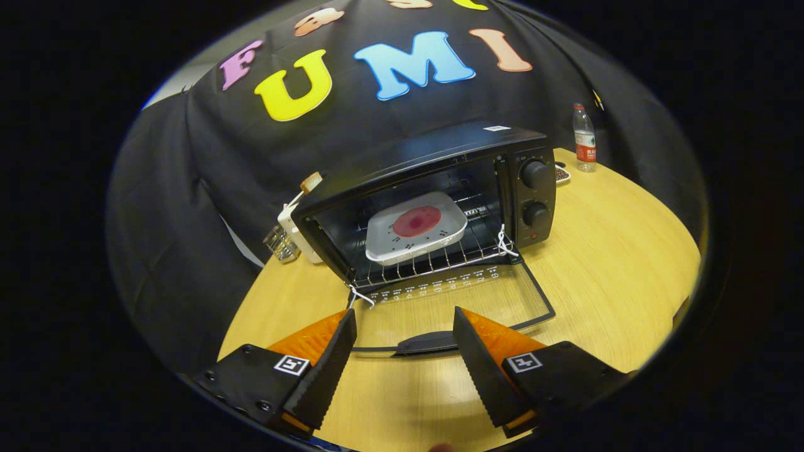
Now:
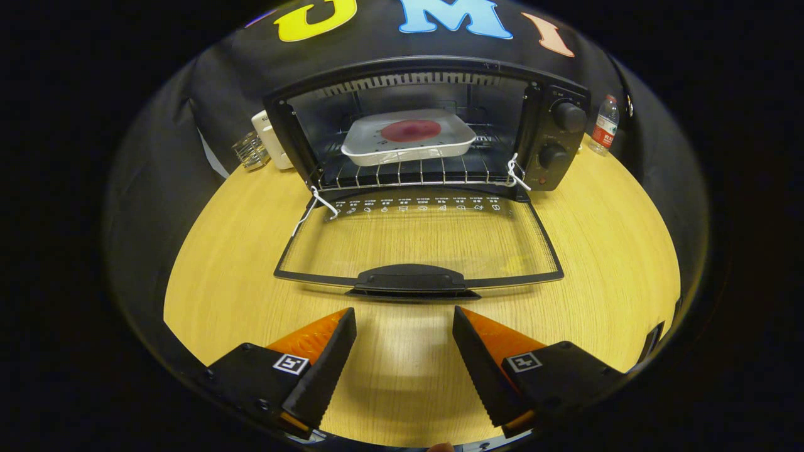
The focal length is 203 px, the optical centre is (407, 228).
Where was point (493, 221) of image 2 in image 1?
[498, 283]
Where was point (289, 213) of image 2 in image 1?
[332, 302]
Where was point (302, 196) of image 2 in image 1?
[340, 287]
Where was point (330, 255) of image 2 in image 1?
[373, 332]
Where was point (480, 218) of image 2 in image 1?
[487, 284]
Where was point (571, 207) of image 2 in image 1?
[568, 245]
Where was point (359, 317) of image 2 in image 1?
[407, 376]
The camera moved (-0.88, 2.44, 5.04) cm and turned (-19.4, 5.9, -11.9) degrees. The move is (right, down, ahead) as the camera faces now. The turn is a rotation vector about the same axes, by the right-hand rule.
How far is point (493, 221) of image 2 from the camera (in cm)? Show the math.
Same point in image 1: (498, 283)
Lens distortion: too large to triangulate
Depth by eye: about 19.6 cm
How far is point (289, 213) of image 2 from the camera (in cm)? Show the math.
Same point in image 1: (332, 302)
Lens distortion: too large to triangulate
Depth by eye: about 25.2 cm
